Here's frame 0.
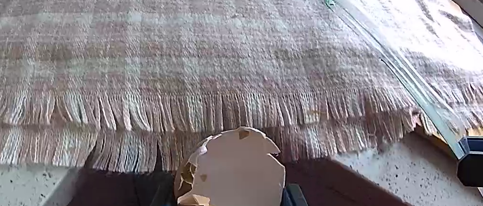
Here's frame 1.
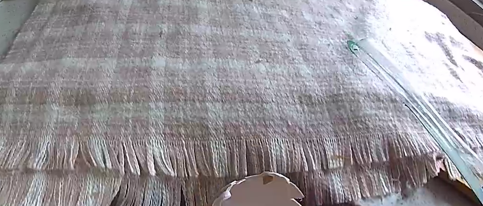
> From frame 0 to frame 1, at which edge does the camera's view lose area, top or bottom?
bottom
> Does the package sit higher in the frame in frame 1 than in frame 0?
no
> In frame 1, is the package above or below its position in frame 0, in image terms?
below
